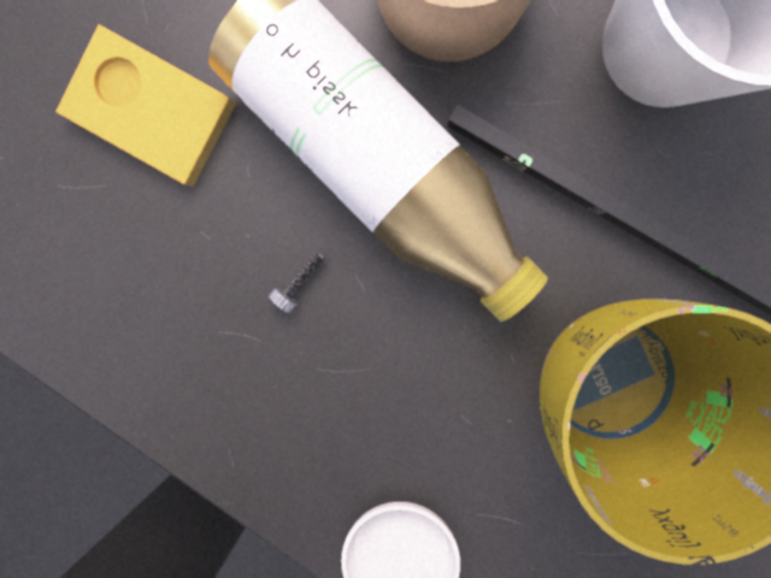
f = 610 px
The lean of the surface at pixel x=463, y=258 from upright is 58°.
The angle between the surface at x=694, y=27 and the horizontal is 0°.
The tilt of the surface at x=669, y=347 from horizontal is 70°.
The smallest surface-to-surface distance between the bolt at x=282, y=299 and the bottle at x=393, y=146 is 3.1 cm.
